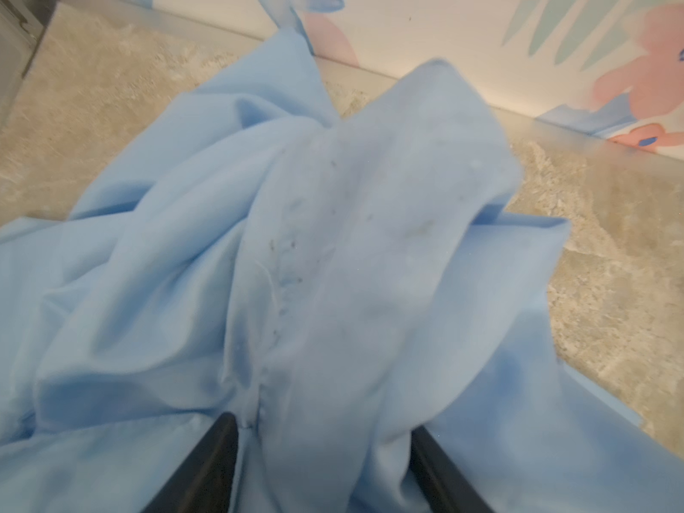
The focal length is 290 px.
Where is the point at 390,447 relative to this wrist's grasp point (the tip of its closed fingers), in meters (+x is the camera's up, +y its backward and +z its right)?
(0.007, 0.019, 0.021)

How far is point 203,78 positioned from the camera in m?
0.165

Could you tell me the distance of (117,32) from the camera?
162 millimetres

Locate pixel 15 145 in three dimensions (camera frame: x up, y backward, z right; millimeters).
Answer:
(57, -143, -179)

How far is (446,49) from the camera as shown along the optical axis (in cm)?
18.0

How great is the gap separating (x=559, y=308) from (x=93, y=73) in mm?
295

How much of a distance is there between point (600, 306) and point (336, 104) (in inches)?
7.42

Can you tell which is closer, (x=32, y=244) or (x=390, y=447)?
(x=390, y=447)

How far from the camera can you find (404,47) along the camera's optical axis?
0.183m

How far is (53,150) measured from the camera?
0.145 m

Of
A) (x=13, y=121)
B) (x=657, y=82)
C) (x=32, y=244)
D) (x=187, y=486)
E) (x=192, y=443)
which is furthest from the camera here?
(x=657, y=82)

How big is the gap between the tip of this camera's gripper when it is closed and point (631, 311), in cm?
19.6

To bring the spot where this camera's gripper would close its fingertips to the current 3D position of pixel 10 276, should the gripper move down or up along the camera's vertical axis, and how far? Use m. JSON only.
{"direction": "up", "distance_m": 0.044}

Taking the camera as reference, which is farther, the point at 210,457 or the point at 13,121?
the point at 13,121

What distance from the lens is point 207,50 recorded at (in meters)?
0.169

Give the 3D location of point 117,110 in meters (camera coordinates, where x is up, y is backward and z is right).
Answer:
(0.078, -0.154, -0.128)

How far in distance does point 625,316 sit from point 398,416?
0.182 metres

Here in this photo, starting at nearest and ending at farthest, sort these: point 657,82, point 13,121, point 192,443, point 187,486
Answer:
point 187,486
point 192,443
point 13,121
point 657,82

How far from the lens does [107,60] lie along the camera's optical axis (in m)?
0.158

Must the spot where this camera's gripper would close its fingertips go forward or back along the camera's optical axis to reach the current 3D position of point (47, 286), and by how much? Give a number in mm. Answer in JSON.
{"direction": "forward", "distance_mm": 25}

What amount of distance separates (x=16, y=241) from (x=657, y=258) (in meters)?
0.347

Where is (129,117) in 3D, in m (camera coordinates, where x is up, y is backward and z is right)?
(0.074, -0.155, -0.121)

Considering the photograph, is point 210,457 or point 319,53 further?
point 319,53

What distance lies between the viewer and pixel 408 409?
0.236ft

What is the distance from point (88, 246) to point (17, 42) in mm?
194

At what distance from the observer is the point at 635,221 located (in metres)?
0.190

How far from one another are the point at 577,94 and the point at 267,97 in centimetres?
18.9
